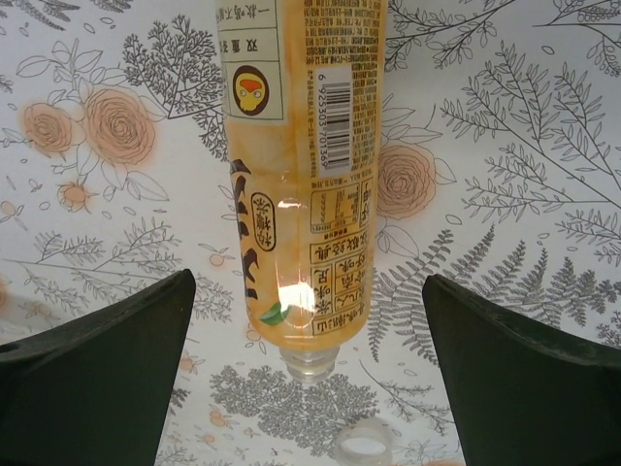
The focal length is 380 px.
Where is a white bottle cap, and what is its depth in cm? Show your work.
Location: (363, 444)
Endpoints: (336, 441), (390, 441)
Span in pixels = 390 − 336 = 54 px
True span ≈ 4.0 cm
Distance = focal length × true span ÷ span in pixels = 380 × 4.0 ÷ 54 = 28.1 cm
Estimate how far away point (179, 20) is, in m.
0.173
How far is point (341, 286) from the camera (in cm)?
15.8
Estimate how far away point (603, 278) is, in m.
0.201
